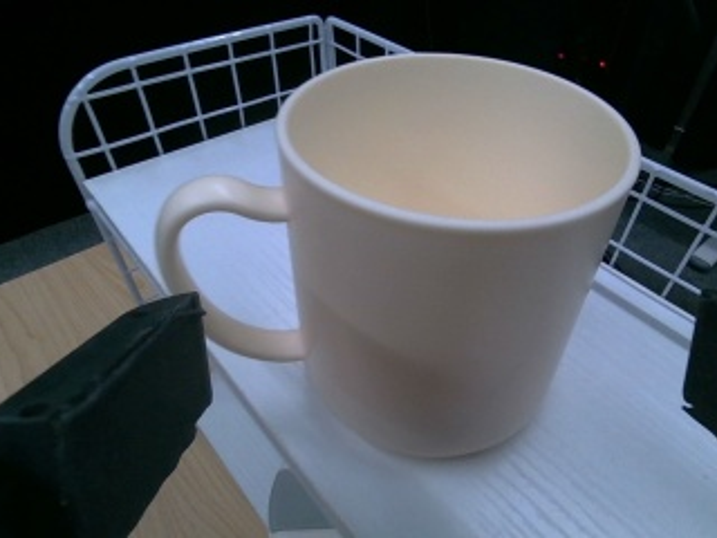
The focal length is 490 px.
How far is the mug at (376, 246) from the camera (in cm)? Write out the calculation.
Actual size: about 10.6 cm
Edges: (316, 393), (457, 53)
Size in pixels = sqrt((457 - 316)^2 + (393 - 53)^2) = 368 px
Depth = focal length * actual size / size in pixels = 490 * 10.6 / 368 = 14.1 cm
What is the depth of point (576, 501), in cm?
13.7
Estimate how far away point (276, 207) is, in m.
0.107
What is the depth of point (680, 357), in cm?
17.5
